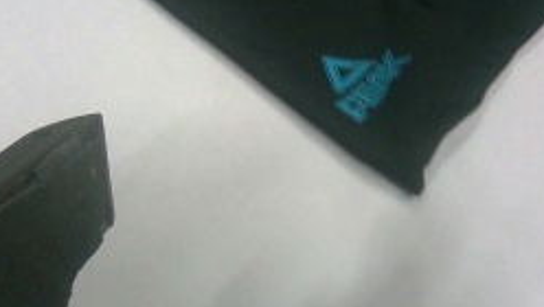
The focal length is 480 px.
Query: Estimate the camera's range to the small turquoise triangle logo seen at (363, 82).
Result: 18.1 centimeters
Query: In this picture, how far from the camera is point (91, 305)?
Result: 13.3 centimeters
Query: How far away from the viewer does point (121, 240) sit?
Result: 14.2 centimeters
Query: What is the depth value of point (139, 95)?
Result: 16.7 centimeters
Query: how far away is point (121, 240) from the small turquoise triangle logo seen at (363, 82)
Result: 10.2 centimeters
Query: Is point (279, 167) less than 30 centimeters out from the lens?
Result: yep
